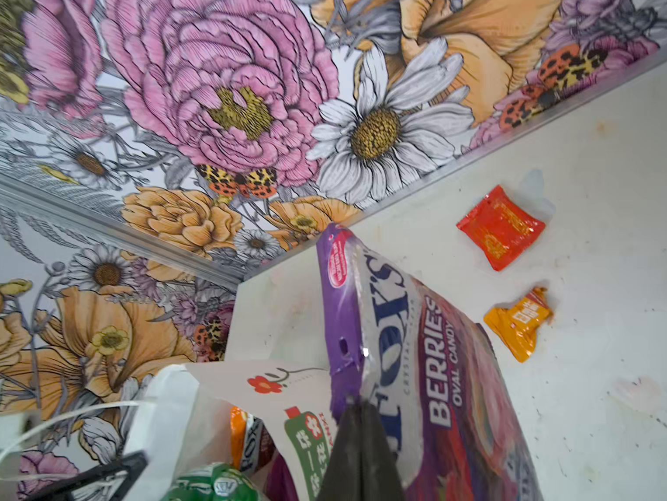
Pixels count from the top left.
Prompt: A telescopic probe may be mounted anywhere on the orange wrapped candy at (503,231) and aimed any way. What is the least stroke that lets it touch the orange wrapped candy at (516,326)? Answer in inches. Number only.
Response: 2.1

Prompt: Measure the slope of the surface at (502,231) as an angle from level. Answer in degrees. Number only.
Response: 13

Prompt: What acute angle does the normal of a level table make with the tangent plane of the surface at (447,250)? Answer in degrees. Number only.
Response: 90

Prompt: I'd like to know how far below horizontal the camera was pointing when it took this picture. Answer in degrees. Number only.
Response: 38

